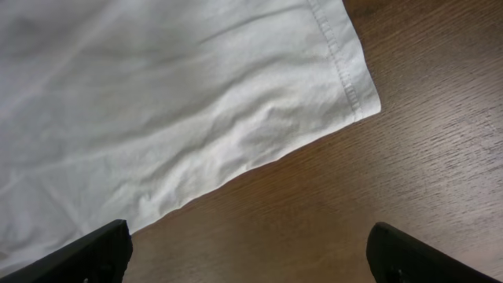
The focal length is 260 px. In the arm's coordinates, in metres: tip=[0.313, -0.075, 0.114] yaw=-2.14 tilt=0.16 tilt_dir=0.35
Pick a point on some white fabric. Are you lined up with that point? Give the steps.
White fabric: pixel (165, 93)
Spot straight below the gripper: (269, 133)
Offset right in the picture ≈ -0.088 m
Offset up in the picture ≈ 0.032 m
Picture right, in the arm's axes = (cos(yaw), sin(yaw)) = (cos(-2.14), sin(-2.14)) = (-0.539, -0.842)
Picture up, in the arm's axes = (-sin(yaw), cos(yaw)) = (0.842, -0.539)
Move = offset right × picture right + offset up × picture up = -0.088 × (-0.539, -0.842) + 0.032 × (0.842, -0.539) = (0.074, 0.057) m
Goal = tip + move = (0.313, -0.075) + (0.074, 0.057) = (0.387, -0.018) m
Distance to move = √(0.074² + 0.057²) = 0.093 m
Lined up (within 0.02 m)? 0.093 ≥ 0.02, so no
